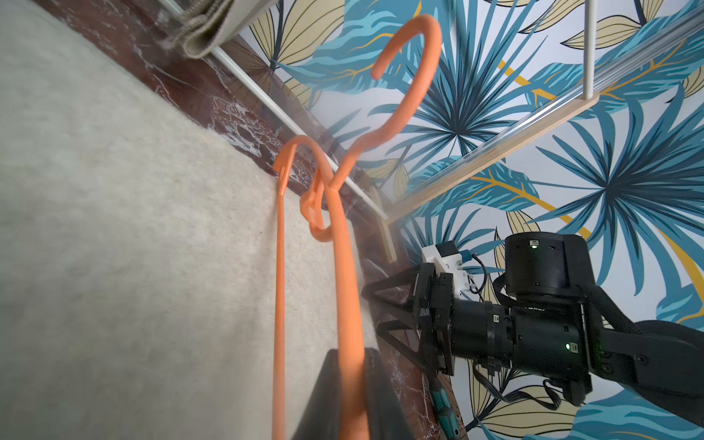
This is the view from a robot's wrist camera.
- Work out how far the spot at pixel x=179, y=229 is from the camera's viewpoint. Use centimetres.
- roughly 17.3 cm
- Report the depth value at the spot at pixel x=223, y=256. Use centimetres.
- roughly 19.3 cm
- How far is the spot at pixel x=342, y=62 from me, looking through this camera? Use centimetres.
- roughly 52.7 cm
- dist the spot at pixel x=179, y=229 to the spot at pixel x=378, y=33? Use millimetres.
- roughly 519 mm
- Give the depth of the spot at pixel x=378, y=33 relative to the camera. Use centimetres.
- roughly 50.2 cm
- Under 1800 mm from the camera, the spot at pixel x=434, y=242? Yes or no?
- yes
